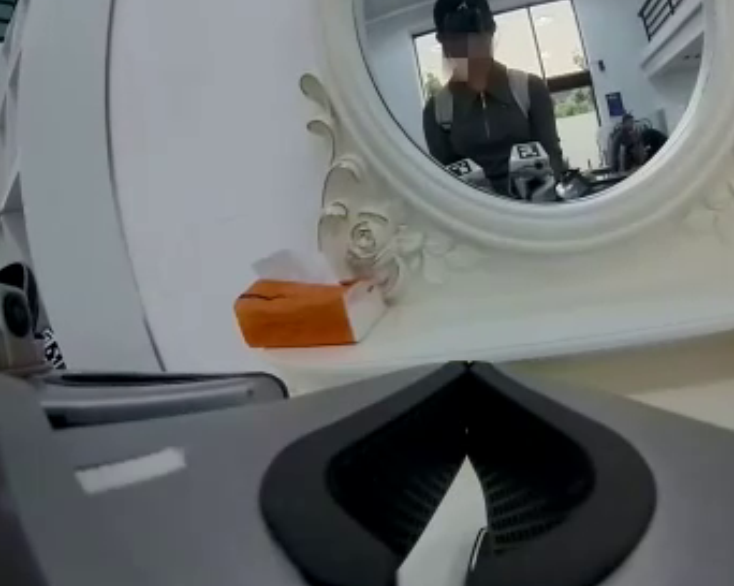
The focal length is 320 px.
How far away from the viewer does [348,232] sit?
0.42 metres

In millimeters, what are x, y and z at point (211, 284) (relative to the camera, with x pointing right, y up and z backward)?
(-314, 9, -675)

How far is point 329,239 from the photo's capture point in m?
0.43

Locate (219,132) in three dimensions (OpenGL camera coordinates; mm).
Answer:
(-271, 262, -531)

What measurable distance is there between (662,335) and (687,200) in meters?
0.16

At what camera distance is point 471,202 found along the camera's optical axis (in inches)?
12.30

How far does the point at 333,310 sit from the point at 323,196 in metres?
0.16

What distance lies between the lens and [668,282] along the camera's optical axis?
0.25 meters

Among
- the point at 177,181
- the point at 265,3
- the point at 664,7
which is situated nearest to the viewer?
the point at 664,7

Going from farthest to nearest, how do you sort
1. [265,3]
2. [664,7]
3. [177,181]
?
[177,181] > [265,3] > [664,7]

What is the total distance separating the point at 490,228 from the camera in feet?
1.04

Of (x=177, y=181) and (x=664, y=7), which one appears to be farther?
(x=177, y=181)

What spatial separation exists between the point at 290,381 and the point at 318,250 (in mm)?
166

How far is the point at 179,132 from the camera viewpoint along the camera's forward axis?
0.60 m

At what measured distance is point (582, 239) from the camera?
27.6 cm

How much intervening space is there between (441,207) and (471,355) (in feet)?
0.53

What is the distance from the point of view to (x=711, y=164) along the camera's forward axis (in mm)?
182

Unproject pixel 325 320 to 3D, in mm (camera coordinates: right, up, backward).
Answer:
(-43, -29, -355)

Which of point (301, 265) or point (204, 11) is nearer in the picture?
point (301, 265)

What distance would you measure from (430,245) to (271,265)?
187 millimetres

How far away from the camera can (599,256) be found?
0.925 ft

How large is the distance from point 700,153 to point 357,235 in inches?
15.71
